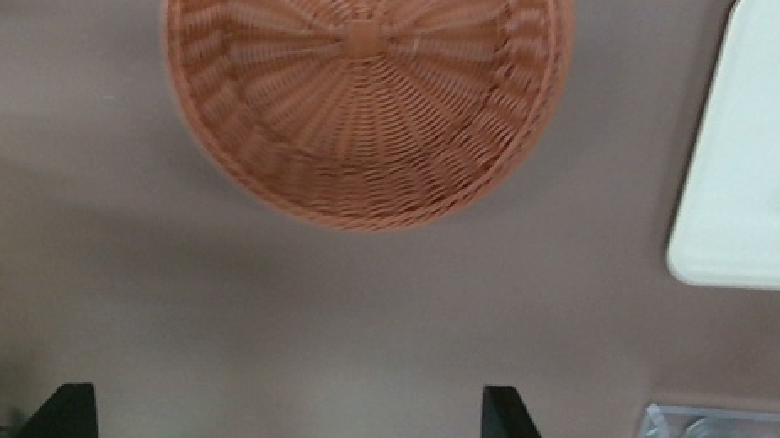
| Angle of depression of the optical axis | 64 degrees |
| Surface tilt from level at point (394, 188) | 52 degrees |
